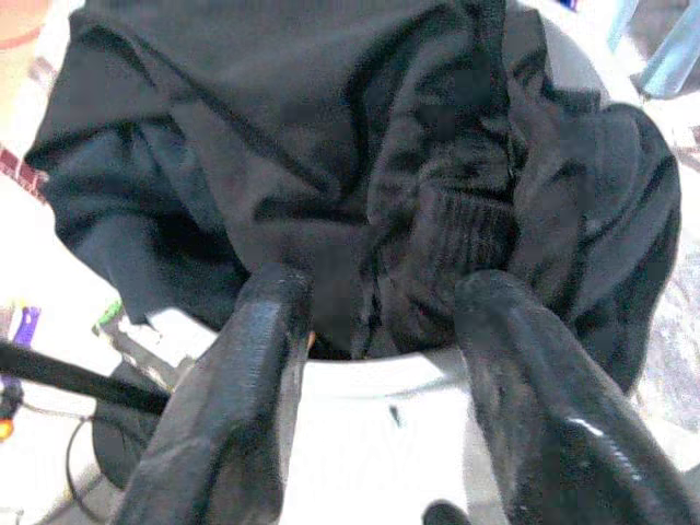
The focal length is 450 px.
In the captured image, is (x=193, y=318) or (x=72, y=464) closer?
(x=193, y=318)

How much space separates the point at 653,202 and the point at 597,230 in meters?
0.034

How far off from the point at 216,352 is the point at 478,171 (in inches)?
7.51

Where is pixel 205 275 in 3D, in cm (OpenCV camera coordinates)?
(-8.8, 0.6, 26.0)

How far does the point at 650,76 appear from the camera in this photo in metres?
0.914

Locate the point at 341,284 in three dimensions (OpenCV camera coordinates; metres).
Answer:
(-0.007, 0.011, 0.252)

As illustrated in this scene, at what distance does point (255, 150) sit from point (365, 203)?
0.215 feet

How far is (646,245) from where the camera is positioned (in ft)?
0.609

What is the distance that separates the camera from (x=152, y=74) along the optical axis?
0.752ft

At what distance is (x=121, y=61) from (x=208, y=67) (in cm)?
5.7

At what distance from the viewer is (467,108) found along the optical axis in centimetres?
23.0

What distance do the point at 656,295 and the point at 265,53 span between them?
21.7 centimetres

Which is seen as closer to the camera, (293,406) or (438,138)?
(293,406)

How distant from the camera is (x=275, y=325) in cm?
7.1

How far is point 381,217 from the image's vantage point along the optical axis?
23.4 cm

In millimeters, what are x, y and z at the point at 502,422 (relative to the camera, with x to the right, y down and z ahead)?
(24, 25, 71)

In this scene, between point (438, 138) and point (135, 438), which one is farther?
point (135, 438)

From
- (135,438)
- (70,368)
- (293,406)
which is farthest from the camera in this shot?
(135,438)

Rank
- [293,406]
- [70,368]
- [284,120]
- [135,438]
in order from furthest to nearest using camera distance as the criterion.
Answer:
[135,438] → [70,368] → [284,120] → [293,406]

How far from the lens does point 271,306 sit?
0.248 ft

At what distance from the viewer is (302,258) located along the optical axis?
25.0 cm

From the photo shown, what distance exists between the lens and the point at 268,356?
0.064 metres

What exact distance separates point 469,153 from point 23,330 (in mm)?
1011
